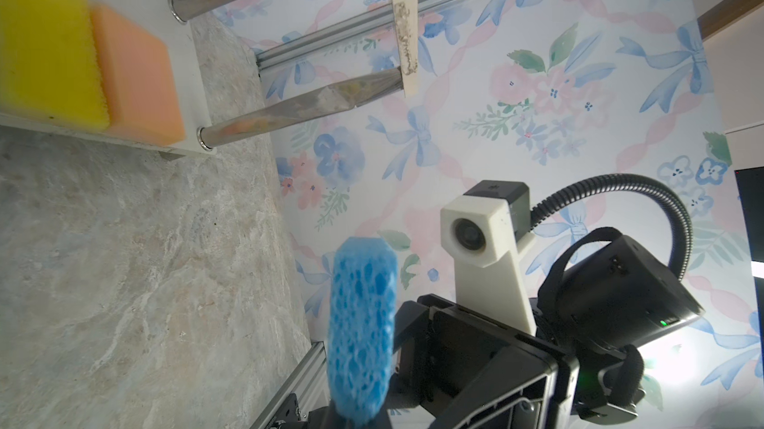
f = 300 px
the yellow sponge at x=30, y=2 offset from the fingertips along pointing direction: 20.2cm
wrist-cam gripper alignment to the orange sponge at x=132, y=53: 20.3cm to the left, 9.5cm up
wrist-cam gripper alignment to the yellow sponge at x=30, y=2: 22.9cm to the left, 12.4cm up
